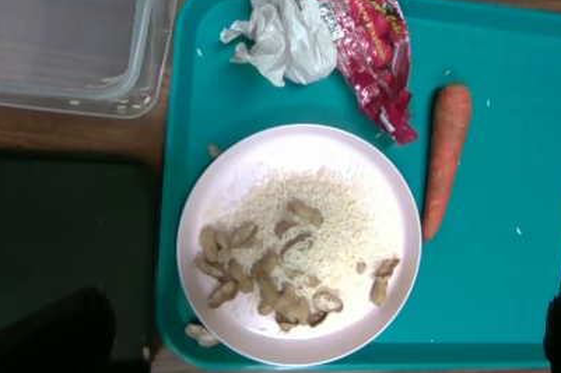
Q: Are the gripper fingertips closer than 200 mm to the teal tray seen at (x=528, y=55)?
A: No.
